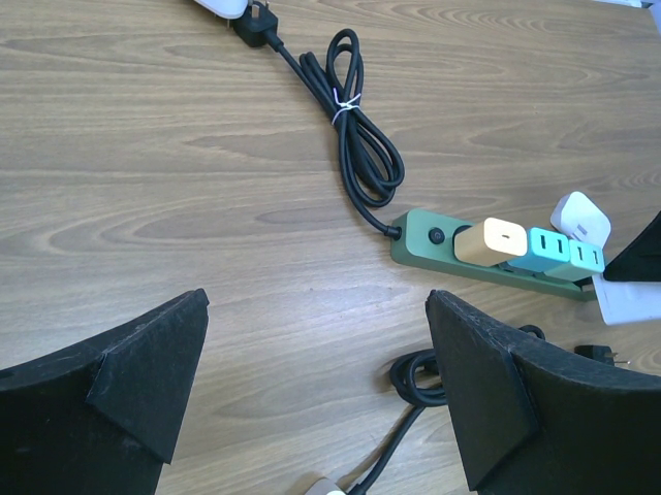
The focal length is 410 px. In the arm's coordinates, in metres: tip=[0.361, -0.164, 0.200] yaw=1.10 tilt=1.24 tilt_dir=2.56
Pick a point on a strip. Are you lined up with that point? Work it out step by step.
Strip: at (420, 248)
Where the gripper would land if lowered straight down: (252, 347)
Error right in the image ≈ 0.138 m
Error up in the image ≈ 0.087 m
Image right, in the arm's axes = (cos(yaw), sin(yaw)) = (cos(1.10), sin(1.10)) = (0.454, 0.891)
Image up, in the arm's axes = (-sin(yaw), cos(yaw)) = (-0.891, 0.454)
Move = error right · image right + error up · image up = 0.138 · (0.454, 0.891) + 0.087 · (-0.891, 0.454) = (-0.015, 0.162) m
New position = tip + move = (0.361, -0.164) + (-0.015, 0.162) = (0.346, -0.002) m
Distance to move = √((-0.015)² + 0.162²) = 0.163 m
Lined up (within 0.02 m)? 0.163 ≥ 0.02, so no
